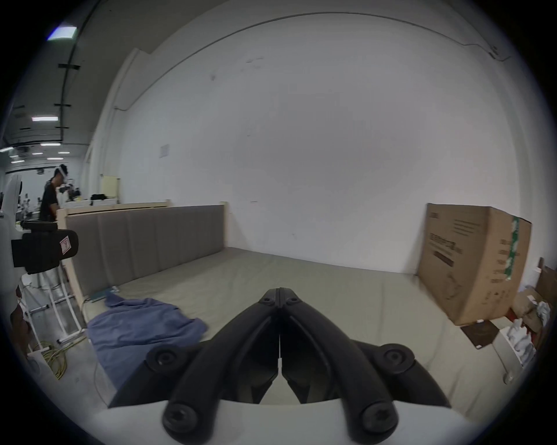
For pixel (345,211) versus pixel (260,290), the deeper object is pixel (345,211).
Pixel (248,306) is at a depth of 0.585 m.
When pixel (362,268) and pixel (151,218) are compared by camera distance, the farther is pixel (362,268).
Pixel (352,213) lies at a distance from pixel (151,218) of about 1.186 m.
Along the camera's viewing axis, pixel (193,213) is 0.980 m out.
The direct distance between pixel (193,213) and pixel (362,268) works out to 1.181 m.
